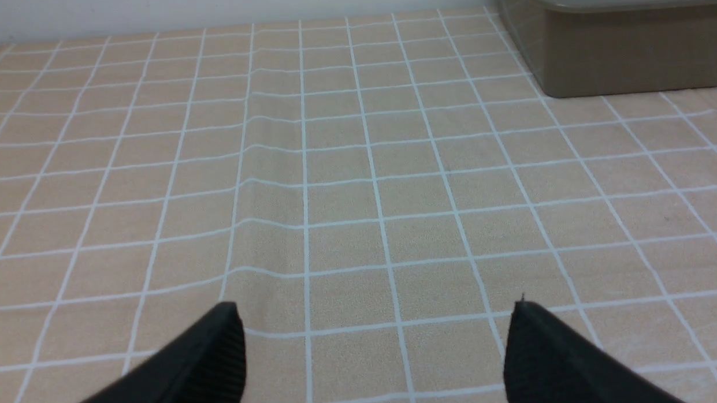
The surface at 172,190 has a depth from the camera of 33.8 cm.
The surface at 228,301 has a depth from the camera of 27.3 cm.
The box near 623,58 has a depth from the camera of 38.3 cm.
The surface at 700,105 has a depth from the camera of 41.6 cm.
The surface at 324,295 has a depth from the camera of 27.6 cm.
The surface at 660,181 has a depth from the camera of 34.7 cm.
